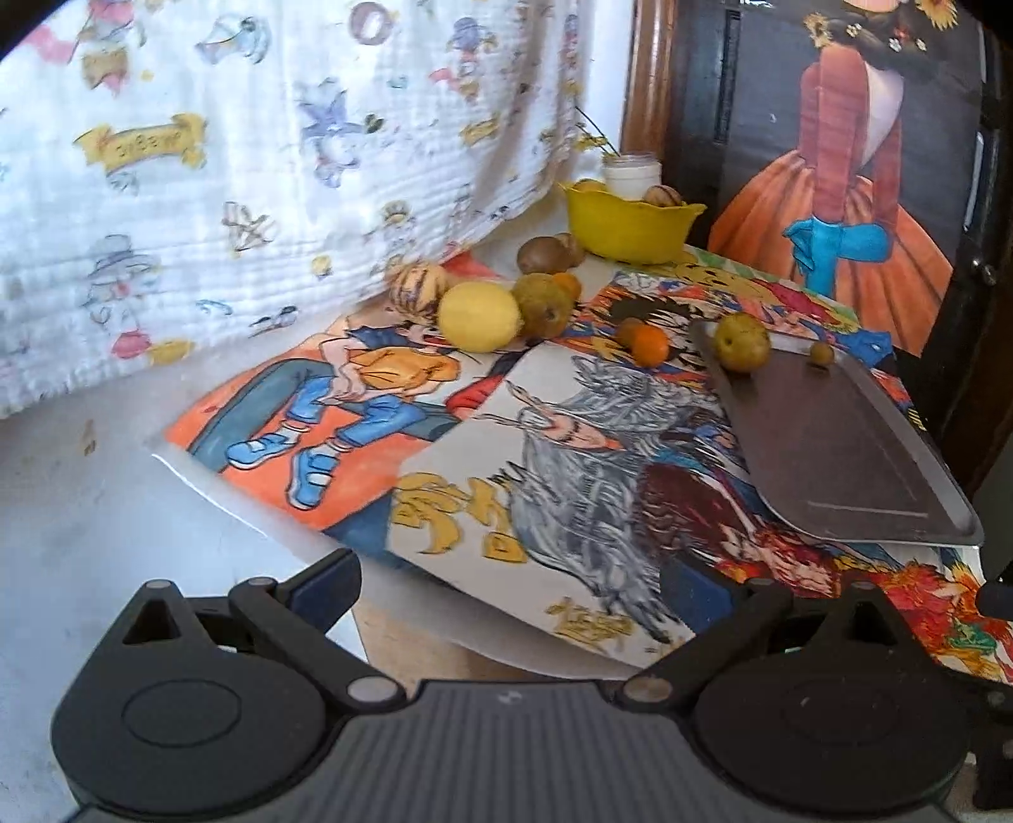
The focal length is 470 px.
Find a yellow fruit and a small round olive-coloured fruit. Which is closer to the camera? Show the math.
Yellow fruit: pixel (480, 315), depth ~ 32.1 cm
Small round olive-coloured fruit: pixel (821, 355), depth ~ 38.9 cm
Depths: 32.1 < 38.9
Closer to the camera: yellow fruit
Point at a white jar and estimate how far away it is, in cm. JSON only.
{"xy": [631, 175], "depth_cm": 53.2}
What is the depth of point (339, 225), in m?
0.27
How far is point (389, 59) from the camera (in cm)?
23.3
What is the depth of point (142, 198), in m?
0.15
